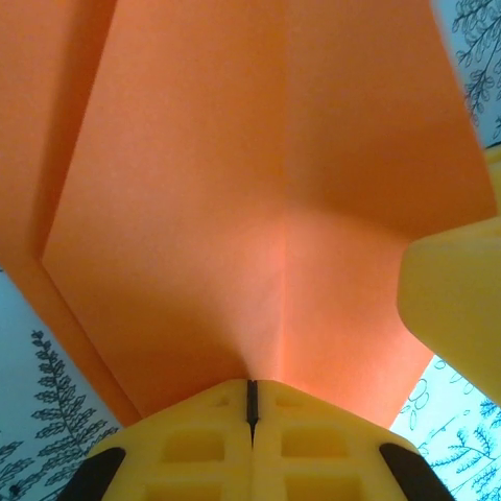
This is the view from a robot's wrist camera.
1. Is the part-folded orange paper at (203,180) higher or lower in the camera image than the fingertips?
higher
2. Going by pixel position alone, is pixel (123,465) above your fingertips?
no
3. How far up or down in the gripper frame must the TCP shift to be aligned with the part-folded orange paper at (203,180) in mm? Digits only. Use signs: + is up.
+50
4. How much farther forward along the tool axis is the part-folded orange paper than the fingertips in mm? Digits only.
5
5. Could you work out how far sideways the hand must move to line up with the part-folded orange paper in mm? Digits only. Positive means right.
-10
